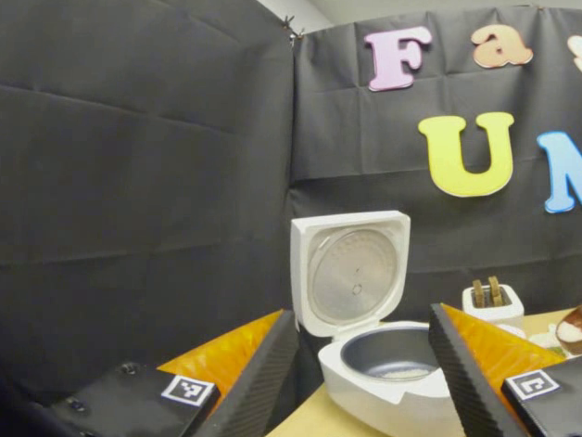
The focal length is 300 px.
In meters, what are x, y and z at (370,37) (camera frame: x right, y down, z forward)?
(0.320, -0.926, 1.068)

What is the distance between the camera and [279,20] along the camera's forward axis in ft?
3.874

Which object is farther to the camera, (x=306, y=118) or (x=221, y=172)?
(x=306, y=118)

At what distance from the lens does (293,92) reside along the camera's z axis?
4.169 ft

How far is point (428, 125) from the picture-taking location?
36.08 inches

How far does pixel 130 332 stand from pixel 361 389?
604 millimetres

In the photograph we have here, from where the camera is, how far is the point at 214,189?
937mm

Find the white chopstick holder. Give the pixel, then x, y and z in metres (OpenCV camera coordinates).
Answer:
[493, 303], at (0.456, 0.250, 0.552)

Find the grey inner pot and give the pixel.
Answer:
(393,353)

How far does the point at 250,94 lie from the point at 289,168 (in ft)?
1.282

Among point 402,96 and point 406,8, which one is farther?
point 406,8

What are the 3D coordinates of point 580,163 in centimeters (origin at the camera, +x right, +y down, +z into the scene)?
(96.7, -17.7, 62.4)

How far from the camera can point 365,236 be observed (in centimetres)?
53.6

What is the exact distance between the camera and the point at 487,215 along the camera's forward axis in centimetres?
81.9

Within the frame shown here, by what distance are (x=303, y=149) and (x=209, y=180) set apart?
0.462 m

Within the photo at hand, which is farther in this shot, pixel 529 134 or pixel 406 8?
pixel 406 8

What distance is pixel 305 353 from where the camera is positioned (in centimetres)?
117.9

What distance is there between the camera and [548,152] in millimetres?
687

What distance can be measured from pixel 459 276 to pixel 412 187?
0.394 meters

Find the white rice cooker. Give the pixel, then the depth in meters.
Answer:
[391,392], 0.359 meters
